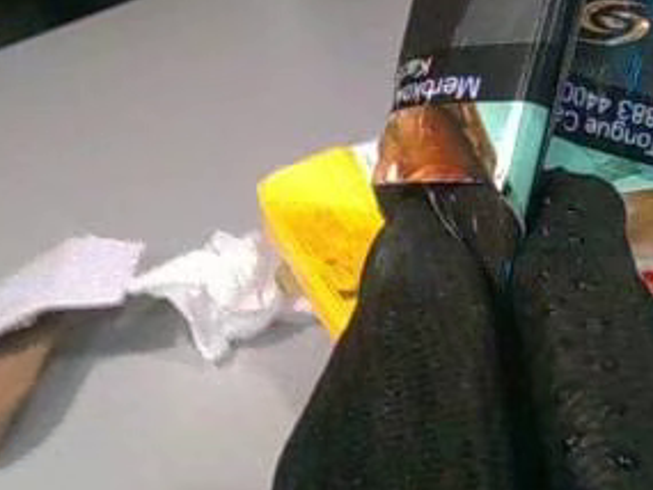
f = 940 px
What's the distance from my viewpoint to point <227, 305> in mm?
319 millimetres.

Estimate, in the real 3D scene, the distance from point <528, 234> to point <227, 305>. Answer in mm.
It's about 235 millimetres.

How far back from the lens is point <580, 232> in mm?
That's 88 millimetres.

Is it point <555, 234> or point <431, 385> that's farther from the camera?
Point <555, 234> is further away.

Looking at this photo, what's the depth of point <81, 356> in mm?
Estimated at 346 millimetres.

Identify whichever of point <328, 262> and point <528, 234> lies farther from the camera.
Point <328, 262>, I'd say.

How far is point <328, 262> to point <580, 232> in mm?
They're about 206 millimetres apart.

